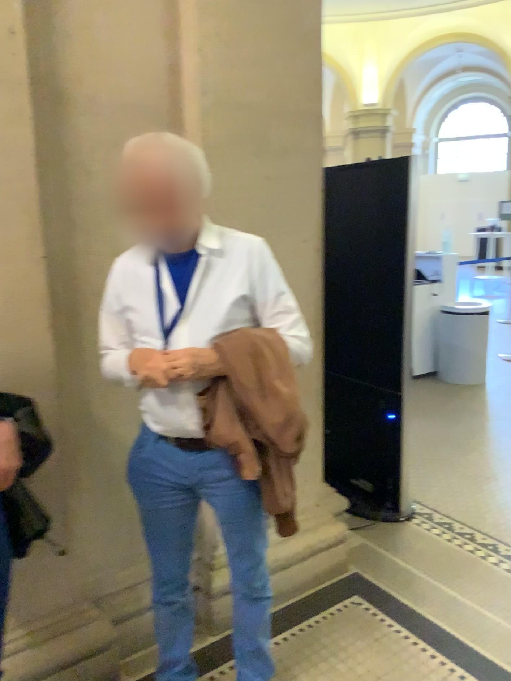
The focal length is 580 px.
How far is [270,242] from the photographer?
219cm

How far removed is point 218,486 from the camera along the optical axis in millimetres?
1563

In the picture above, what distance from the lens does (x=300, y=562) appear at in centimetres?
243

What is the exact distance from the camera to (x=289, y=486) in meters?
1.50

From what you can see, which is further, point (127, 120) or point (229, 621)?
point (229, 621)

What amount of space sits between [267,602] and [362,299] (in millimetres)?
1603

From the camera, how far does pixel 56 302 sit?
185 centimetres

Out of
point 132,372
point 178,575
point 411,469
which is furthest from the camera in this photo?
point 411,469

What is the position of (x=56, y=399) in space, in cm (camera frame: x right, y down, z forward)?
(-65, 19, 188)

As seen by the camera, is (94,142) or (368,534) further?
(368,534)

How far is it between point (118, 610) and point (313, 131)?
193cm

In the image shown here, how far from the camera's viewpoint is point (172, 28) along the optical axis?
193cm

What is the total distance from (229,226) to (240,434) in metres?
0.93

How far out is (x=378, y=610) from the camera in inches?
91.0

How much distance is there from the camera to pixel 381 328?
295 cm

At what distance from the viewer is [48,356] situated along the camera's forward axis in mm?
1818

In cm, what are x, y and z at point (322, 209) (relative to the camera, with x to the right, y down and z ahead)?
(28, -56, 246)

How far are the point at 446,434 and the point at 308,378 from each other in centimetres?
219

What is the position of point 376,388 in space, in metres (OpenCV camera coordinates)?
(0.63, 0.25, 3.03)

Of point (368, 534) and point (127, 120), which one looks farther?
point (368, 534)

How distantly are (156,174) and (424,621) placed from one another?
76.1 inches

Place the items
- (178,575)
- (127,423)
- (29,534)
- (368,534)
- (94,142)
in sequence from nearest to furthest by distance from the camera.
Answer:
(29,534) → (178,575) → (94,142) → (127,423) → (368,534)

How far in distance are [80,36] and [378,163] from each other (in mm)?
1554
